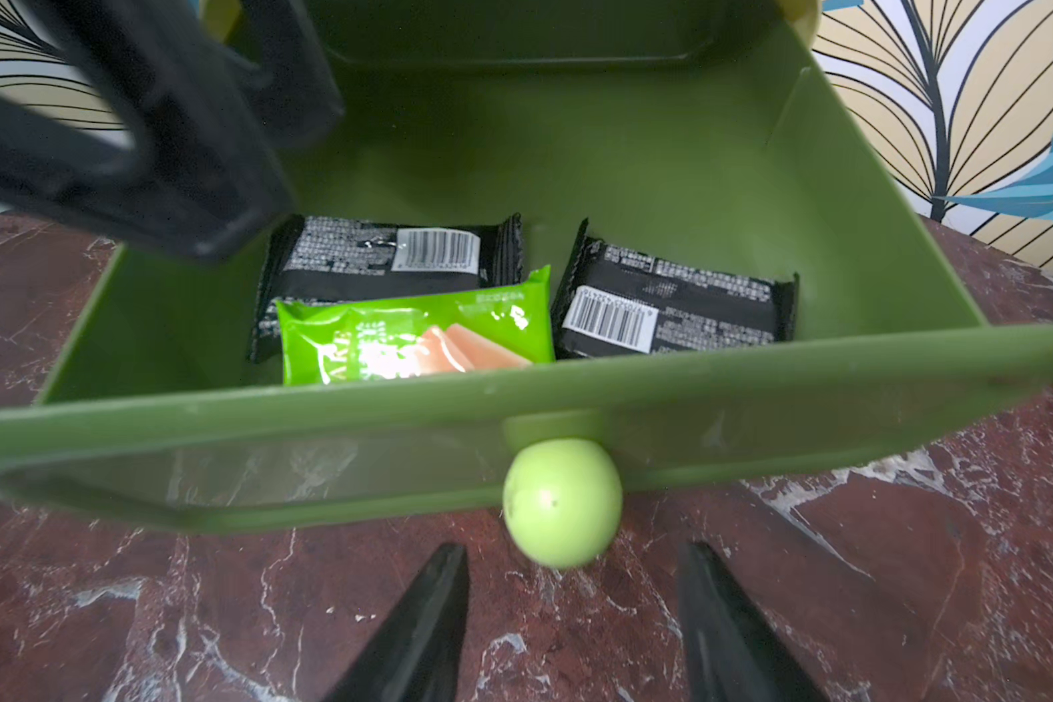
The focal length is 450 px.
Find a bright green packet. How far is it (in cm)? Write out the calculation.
Location: (357, 339)
Edge pixels: (282, 342), (548, 314)
Size in pixels = √((548 − 282)² + (342 − 314)²) = 267 px
Real size ≈ 6.8 cm
Distance from the camera = focal length × real size / size in pixels = 450 × 6.8 / 267 = 11.5 cm
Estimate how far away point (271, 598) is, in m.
0.224
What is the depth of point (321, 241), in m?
0.144
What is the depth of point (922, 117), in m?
0.412
